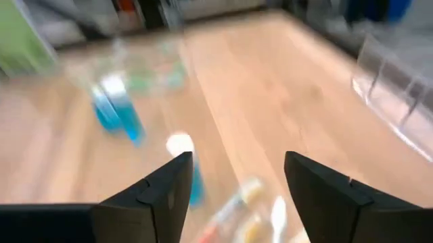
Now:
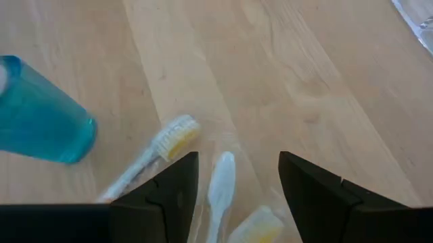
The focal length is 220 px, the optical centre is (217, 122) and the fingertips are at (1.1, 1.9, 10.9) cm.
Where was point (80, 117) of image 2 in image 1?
[201, 180]
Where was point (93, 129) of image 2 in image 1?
[204, 188]
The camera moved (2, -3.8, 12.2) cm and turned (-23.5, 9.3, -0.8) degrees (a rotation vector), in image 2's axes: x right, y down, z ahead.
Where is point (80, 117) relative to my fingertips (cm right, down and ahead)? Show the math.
Same point in image 1: (201, 180)
Lens distortion: small
With the camera's turn undone = (201, 180) rotated by (23.5, -9.3, 0.8) degrees = (164, 88)
Disparity in x = 164 - 80 = 84 px
Pixels from centre = 164 - 217 = -53 px
Depth = (focal length × move right - pixels from centre × move ahead) / disparity = (220 × 2 - (-53) × 12.2) / 84 = (440 - (-646.6)) / 84 = 1086.6 / 84 = 12.9 cm
Right of the camera = (x - centre x) × depth / focal length = (80 - 217) × 12.9 / 220 = -8.0 cm
Down from the camera = (y - centre y) × depth / focal length = (117 - 122) × 12.9 / 220 = -0.3 cm
Offset = (right, down, depth) - fingertips = (-8.0, -0.3, 12.9) - (1.1, 1.9, 10.9) = (-9.1, -2.2, 2.0) cm
Between the fingers? no
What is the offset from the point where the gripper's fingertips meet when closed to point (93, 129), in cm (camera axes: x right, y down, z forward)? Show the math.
Same point in image 1: (204, 188)
Lens distortion: small
With the camera's turn undone = (204, 188) rotated by (23.5, -9.3, 0.8) degrees = (168, 96)
Disparity in x = 168 - 93 = 75 px
Pixels from centre = 168 - 217 = -49 px
Depth = (focal length × move right - pixels from centre × move ahead) / disparity = (220 × 2 - (-49) × 12.2) / 75 = (440 - (-597.8)) / 75 = 1037.8 / 75 = 13.8 cm
Right of the camera = (x - centre x) × depth / focal length = (93 - 217) × 13.8 / 220 = -7.8 cm
Down from the camera = (y - centre y) × depth / focal length = (129 - 122) × 13.8 / 220 = 0.4 cm
Offset = (right, down, depth) - fingertips = (-7.8, 0.4, 13.8) - (1.1, 1.9, 10.9) = (-8.9, -1.5, 2.9) cm
Between the fingers? no
